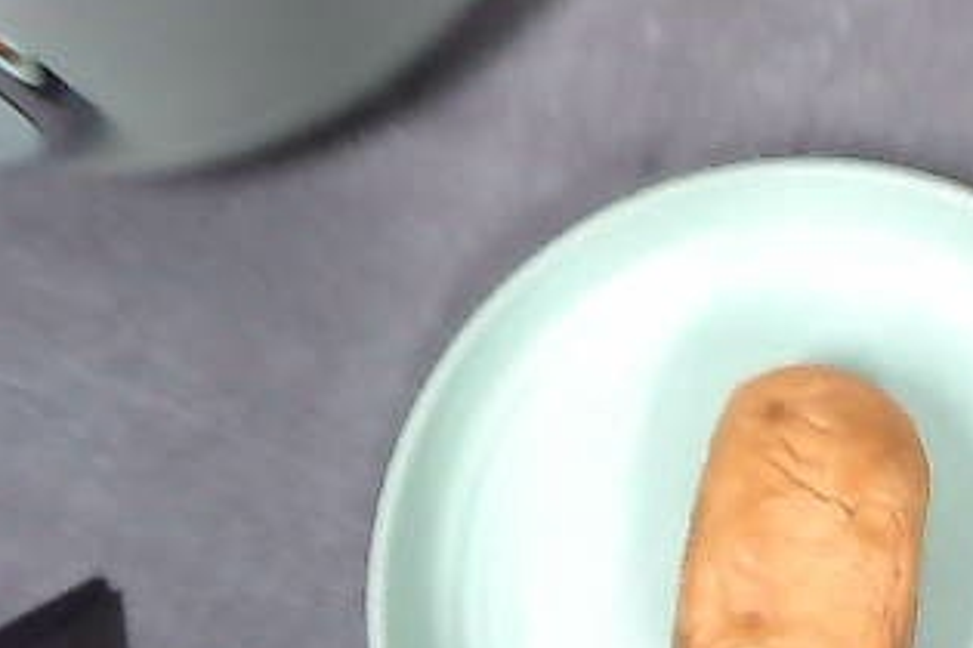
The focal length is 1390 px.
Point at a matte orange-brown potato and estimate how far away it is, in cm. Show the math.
Position in the image: (801, 581)
Endpoints: (684, 564), (917, 593)
Size in pixels = √((917 − 684)² + (593 − 564)²) = 235 px
True size ≈ 4.9 cm
Depth = focal length × true size ÷ size in pixels = 1390 × 4.9 ÷ 235 = 29.0 cm
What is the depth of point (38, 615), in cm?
11.2
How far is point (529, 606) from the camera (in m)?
0.34
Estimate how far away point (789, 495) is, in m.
0.29
